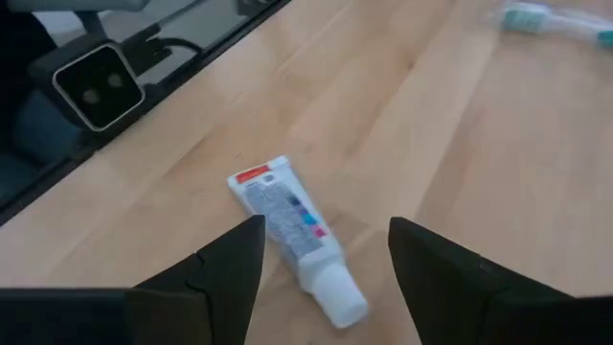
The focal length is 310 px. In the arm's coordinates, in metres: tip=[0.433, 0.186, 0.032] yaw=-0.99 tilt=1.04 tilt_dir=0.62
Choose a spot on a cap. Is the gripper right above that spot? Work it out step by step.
Cap: pixel (337, 293)
Spot straight below the gripper: (334, 253)
Offset right in the image ≈ 0.001 m
Offset up in the image ≈ -0.015 m
Image right, in the arm's axes = (cos(yaw), sin(yaw)) = (cos(-0.99), sin(-0.99)) = (0.549, -0.836)
Image up, in the arm's axes = (-sin(yaw), cos(yaw)) = (0.836, 0.549)
Move = offset right · image right + offset up · image up = 0.001 · (0.549, -0.836) + (-0.015) · (0.836, 0.549) = (-0.012, -0.009) m
Target = tip + move = (0.433, 0.186) + (-0.012, -0.009) = (0.421, 0.177) m
Distance to move = √((-0.012)² + (-0.009)²) = 0.015 m
Lined up (within 0.02 m)? 0.015 < 0.02, so yes
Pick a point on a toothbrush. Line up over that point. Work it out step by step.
Toothbrush: pixel (533, 18)
Spot straight below the gripper: (334, 253)
Offset right in the image ≈ 0.166 m
Offset up in the image ≈ 0.191 m
Image right, in the arm's axes = (cos(yaw), sin(yaw)) = (cos(-0.99), sin(-0.99)) = (0.549, -0.836)
Image up, in the arm's axes = (-sin(yaw), cos(yaw)) = (0.836, 0.549)
Move = offset right · image right + offset up · image up = 0.166 · (0.549, -0.836) + 0.191 · (0.836, 0.549) = (0.251, -0.034) m
Target = tip + move = (0.433, 0.186) + (0.251, -0.034) = (0.684, 0.152) m
Distance to move = √(0.251² + (-0.034)²) = 0.253 m
Already lined up (within 0.02 m)? 0.253 ≥ 0.02, so no
